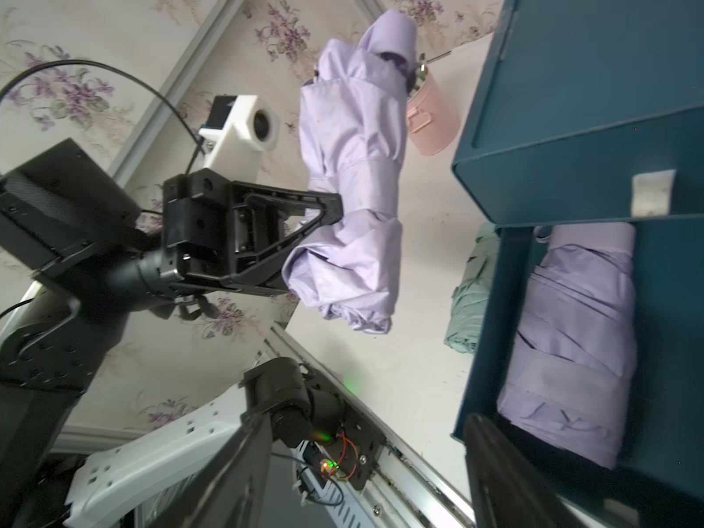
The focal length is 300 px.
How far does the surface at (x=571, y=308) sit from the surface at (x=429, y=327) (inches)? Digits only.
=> 8.8
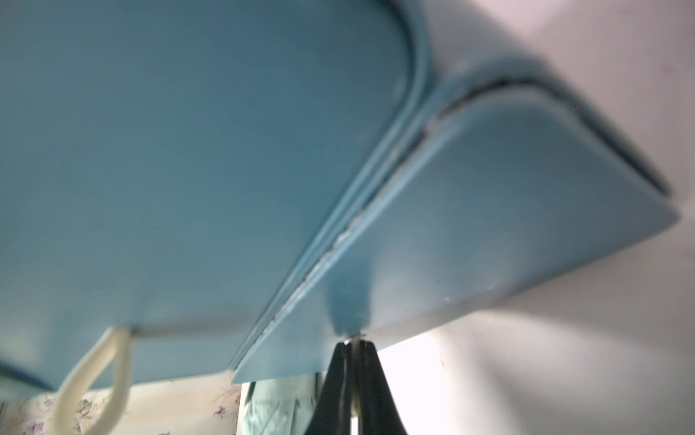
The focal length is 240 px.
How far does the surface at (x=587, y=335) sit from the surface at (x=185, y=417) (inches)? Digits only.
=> 28.1
